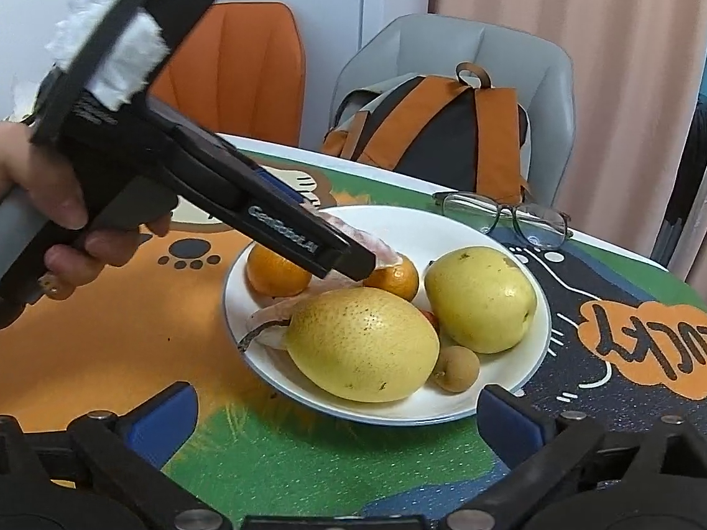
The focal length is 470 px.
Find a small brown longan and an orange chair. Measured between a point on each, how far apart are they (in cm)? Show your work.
Small brown longan: pixel (456, 370), depth: about 24.5 cm
Orange chair: pixel (235, 65), depth: about 104.7 cm
Gap in the image plane: about 65.0 cm
Depth gap = 104.7 - 24.5 = 80.2 cm
Total distance = sqrt(gap in the image plane^2 + depth gap^2) = sqrt(65.0^2 + 80.2^2) = 103.2 cm
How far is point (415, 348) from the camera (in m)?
0.226
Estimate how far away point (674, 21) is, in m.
0.921
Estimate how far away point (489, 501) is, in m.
0.061
